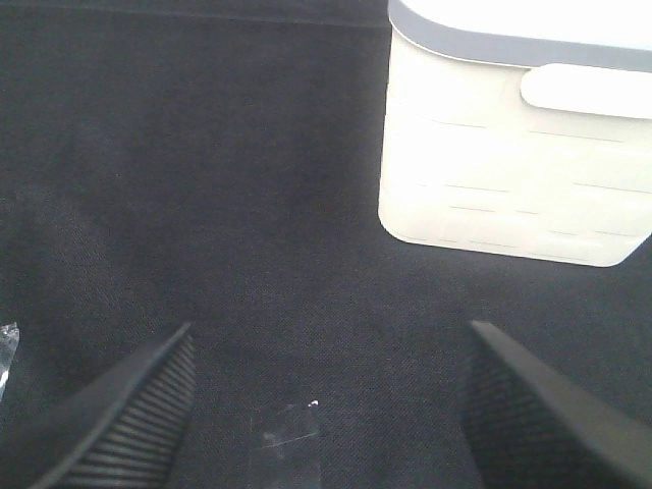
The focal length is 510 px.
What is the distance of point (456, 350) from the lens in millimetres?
378

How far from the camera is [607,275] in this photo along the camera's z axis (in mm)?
428

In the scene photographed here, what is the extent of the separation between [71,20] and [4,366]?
450 millimetres

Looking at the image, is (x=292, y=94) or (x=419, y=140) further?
(x=292, y=94)

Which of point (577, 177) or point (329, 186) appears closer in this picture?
point (577, 177)

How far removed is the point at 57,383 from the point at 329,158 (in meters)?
0.296

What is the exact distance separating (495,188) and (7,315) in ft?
1.200

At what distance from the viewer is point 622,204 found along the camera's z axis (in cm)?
35.8

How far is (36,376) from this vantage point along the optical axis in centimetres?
35.0

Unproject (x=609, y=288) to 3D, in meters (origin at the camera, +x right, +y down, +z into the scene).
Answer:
(0.231, 0.051, 0.420)

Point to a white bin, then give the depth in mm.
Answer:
(520, 133), 318 mm

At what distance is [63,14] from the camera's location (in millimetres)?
632

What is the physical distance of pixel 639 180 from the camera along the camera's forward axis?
0.338m

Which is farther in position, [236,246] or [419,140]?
[236,246]

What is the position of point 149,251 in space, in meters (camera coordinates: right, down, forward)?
(-0.146, 0.020, 0.421)

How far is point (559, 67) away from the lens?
27.8cm

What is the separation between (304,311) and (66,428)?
12.59 inches

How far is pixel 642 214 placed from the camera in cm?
36.5
